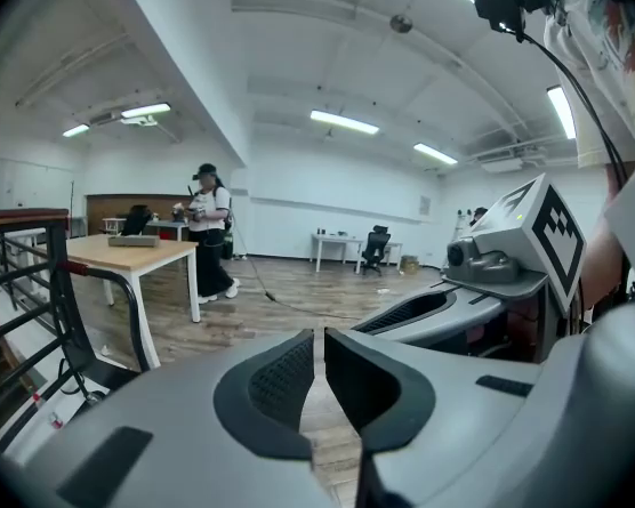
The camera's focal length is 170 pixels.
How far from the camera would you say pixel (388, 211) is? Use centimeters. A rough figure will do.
Approximately 454cm.
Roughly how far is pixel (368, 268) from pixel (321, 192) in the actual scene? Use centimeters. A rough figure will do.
Approximately 225cm.
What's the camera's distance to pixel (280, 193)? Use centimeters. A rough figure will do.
Approximately 396cm.
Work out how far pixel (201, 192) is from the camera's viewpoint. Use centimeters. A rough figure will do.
Approximately 161cm.
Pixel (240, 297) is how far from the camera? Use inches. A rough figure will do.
Approximately 83in.
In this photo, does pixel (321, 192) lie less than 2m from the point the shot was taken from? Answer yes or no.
No.
